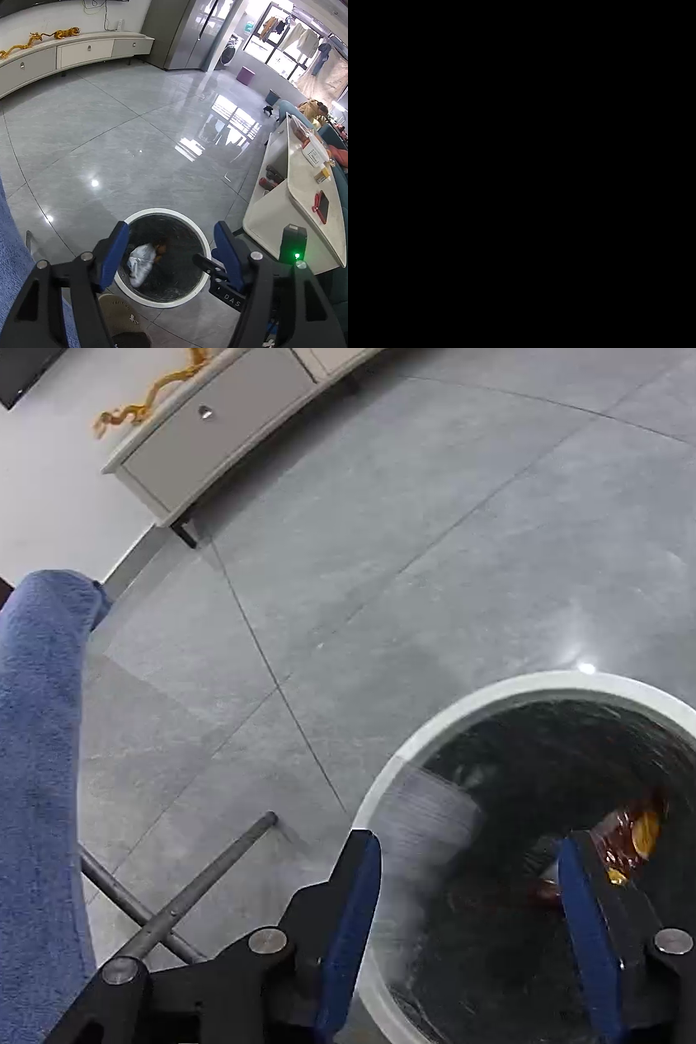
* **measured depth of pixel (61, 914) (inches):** 8.8
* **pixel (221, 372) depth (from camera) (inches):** 48.8
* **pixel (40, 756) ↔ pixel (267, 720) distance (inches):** 22.7
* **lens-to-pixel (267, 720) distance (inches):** 33.9
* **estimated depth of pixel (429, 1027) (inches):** 9.3
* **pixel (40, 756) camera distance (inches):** 11.3
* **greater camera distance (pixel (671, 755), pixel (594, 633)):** pixel (594, 633)
